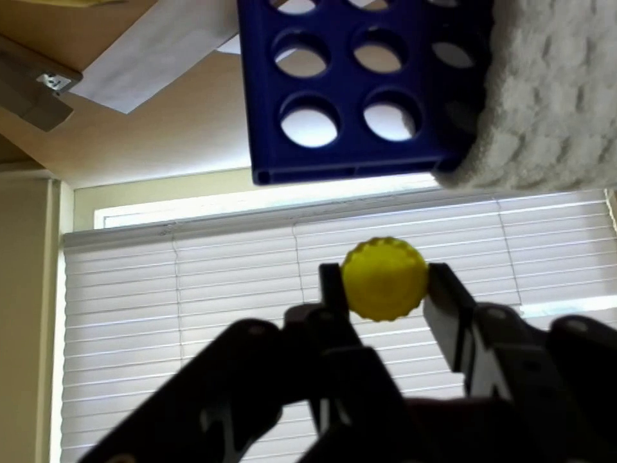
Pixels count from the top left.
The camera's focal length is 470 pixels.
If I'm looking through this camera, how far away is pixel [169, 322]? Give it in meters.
0.730
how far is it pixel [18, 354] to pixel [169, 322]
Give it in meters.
0.224
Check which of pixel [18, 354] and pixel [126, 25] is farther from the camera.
pixel [18, 354]
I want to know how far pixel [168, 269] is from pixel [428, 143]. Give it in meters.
0.632
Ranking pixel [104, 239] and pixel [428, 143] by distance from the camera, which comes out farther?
pixel [104, 239]
